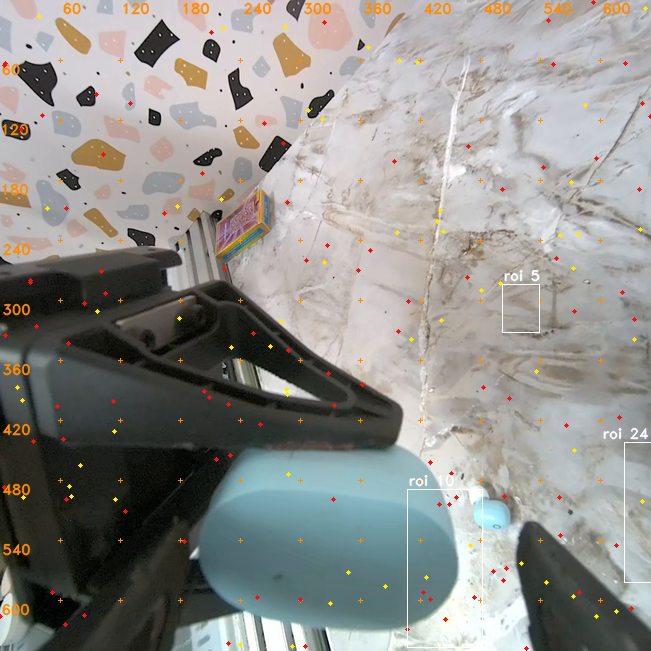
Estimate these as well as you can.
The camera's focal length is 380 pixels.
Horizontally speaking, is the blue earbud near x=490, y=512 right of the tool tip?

Yes.

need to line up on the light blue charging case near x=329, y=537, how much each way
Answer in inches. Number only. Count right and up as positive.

-0.1, 0.5

